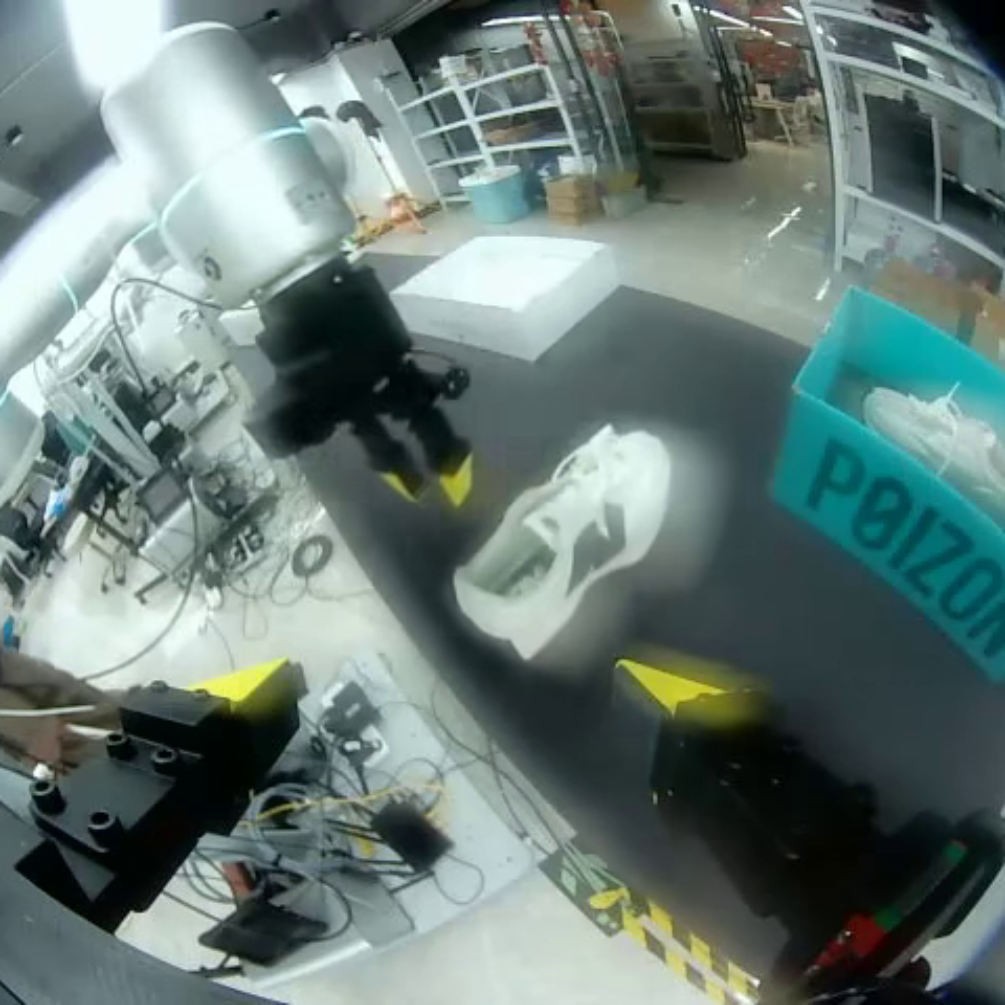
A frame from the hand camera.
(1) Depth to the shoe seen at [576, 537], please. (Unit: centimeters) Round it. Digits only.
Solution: 39
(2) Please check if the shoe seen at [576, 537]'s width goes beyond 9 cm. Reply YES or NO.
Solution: YES
